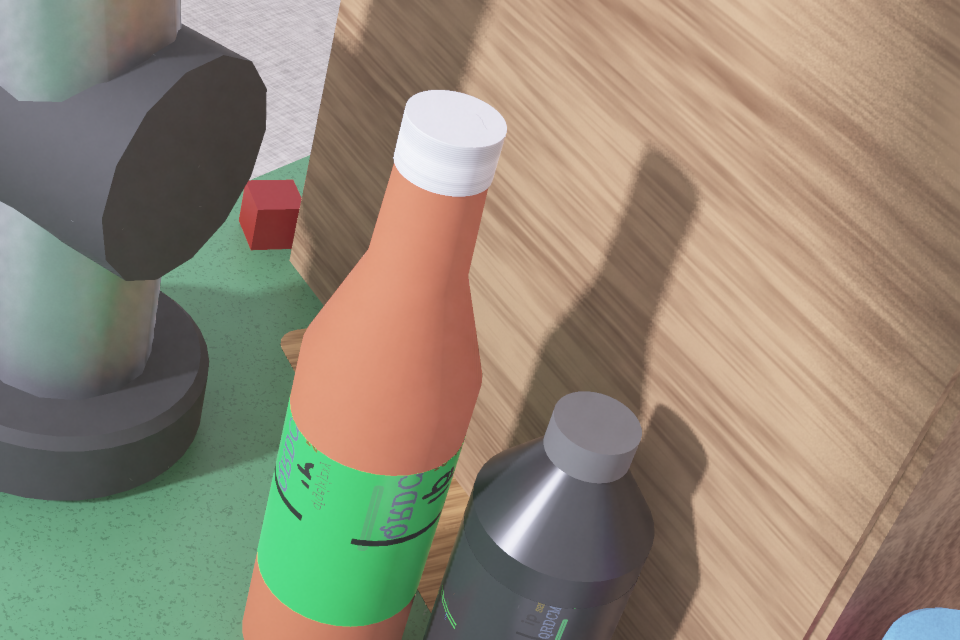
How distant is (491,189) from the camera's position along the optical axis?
0.589m

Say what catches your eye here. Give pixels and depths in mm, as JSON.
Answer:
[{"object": "bottle", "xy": [381, 396], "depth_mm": 461}]

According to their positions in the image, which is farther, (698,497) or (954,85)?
(698,497)

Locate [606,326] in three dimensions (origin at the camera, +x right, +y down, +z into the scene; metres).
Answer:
(0.046, 0.002, 0.545)

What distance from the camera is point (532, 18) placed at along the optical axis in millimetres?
547

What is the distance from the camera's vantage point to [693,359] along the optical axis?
50.9cm

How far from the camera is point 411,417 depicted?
0.465 meters

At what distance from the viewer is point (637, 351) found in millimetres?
533

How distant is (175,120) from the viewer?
505 millimetres

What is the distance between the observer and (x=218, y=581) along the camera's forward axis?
1.894ft

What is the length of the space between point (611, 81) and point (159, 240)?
170 millimetres

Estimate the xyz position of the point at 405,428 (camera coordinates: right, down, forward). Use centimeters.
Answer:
(-2.3, 3.4, 46.6)

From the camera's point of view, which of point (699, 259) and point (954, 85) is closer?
point (954, 85)

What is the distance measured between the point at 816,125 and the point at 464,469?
0.257 metres

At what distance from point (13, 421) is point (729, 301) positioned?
274 millimetres

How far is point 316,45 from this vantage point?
2347 millimetres

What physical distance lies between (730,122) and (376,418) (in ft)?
0.476

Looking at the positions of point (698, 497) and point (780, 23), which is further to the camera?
point (698, 497)
